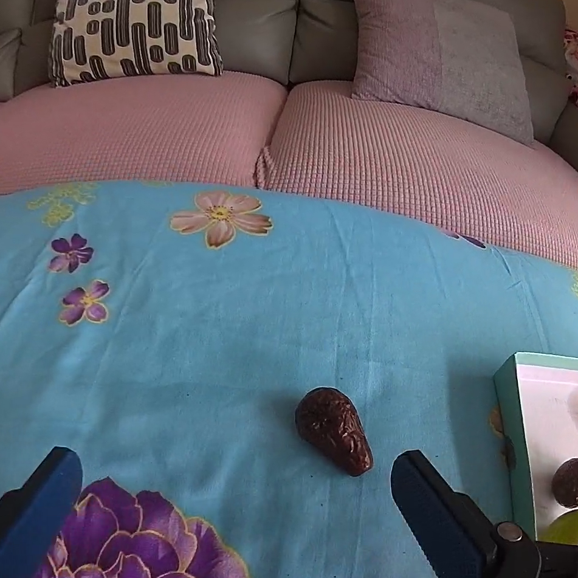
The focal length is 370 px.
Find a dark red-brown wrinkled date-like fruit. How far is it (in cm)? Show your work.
Pixel: (326, 416)
Opposite edges: (322, 452), (355, 409)
Apparent size = √((355 − 322)² + (452 − 409)²) = 54 px
Actual size ≈ 3.0 cm
Depth = focal length × actual size ÷ apparent size = 370 × 3.0 ÷ 54 = 20.6 cm
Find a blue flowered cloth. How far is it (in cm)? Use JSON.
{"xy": [154, 328], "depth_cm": 25.0}
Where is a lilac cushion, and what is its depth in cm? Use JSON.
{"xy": [431, 48], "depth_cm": 46.1}
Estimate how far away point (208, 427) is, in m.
0.213
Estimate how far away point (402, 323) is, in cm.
25.6
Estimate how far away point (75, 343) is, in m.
0.242
